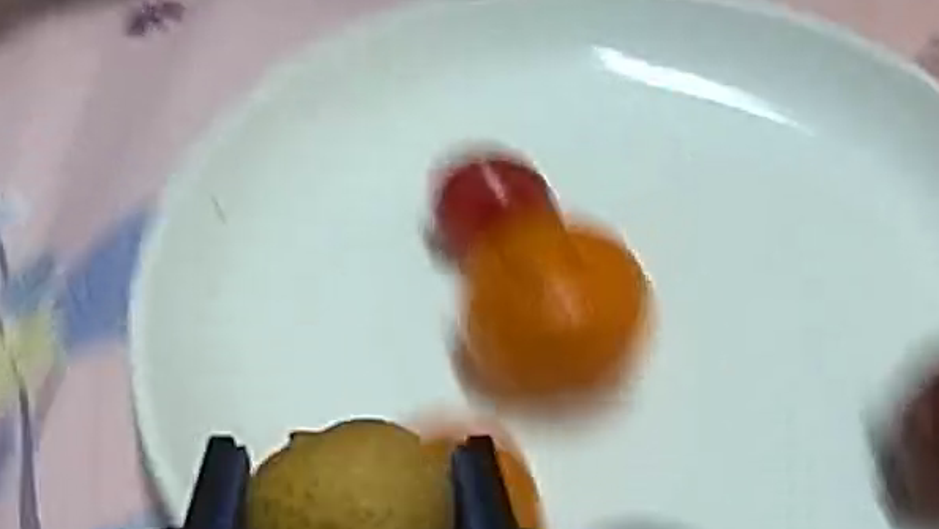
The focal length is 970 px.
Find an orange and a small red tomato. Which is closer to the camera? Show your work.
Orange: pixel (559, 300), depth ≈ 21.1 cm
Small red tomato: pixel (480, 193), depth ≈ 24.9 cm
Depths: 21.1 < 24.9
Closer to the camera: orange
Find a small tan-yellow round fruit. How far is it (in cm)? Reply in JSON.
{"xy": [347, 513], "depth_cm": 10.6}
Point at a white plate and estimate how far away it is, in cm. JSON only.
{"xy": [830, 221], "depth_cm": 26.5}
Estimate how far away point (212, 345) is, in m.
0.232
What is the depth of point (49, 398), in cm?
24.3
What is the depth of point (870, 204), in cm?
26.6
